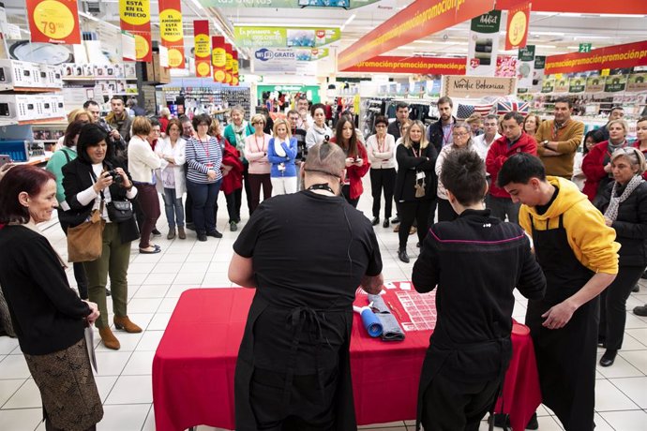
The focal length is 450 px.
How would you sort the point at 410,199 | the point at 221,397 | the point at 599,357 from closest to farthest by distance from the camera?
the point at 221,397 → the point at 599,357 → the point at 410,199

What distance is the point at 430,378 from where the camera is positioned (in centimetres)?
184

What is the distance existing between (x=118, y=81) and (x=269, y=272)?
9319mm

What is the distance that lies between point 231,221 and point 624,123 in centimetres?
503

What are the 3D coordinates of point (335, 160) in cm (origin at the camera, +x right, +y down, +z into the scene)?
(4, -21, 170)

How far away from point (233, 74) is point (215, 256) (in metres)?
11.7

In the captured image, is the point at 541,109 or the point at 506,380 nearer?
the point at 506,380

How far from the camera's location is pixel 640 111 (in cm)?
979

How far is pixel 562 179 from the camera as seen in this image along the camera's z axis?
7.06ft

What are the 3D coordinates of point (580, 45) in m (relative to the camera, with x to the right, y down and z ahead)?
(9.48, -6.27, 16.55)

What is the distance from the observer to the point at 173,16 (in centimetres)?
832

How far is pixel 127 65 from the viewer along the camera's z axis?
9.45 m

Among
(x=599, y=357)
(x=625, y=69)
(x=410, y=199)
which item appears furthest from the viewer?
(x=625, y=69)

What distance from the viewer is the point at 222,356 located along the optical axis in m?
2.05

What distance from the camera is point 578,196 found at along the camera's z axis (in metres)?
2.05

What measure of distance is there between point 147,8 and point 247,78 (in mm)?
16736

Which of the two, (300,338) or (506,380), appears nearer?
(300,338)

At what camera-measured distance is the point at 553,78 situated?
1792cm

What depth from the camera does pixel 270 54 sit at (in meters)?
13.1

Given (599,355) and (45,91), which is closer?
(599,355)

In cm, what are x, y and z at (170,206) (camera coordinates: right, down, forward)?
(-207, -12, 607)

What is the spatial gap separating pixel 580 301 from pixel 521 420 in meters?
0.73

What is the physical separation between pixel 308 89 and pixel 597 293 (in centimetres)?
2420
